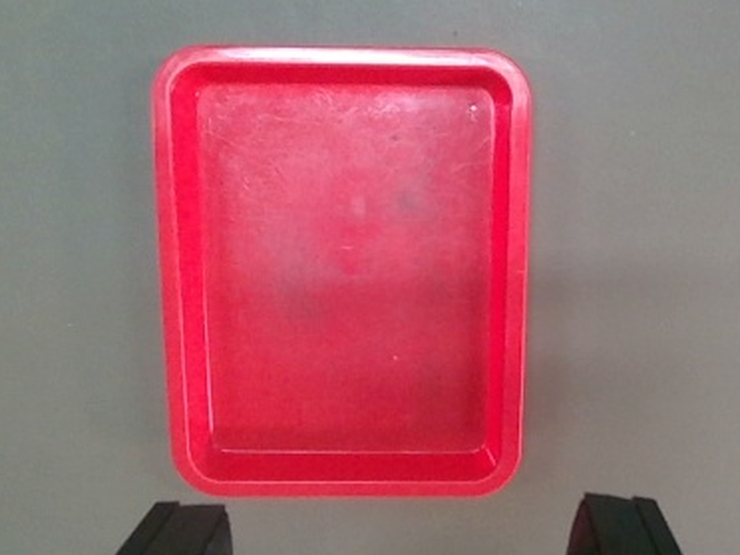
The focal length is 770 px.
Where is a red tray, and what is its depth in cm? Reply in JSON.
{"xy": [345, 187], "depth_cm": 57.4}
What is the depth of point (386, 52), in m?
0.53
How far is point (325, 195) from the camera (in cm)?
57.5
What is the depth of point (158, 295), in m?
0.59
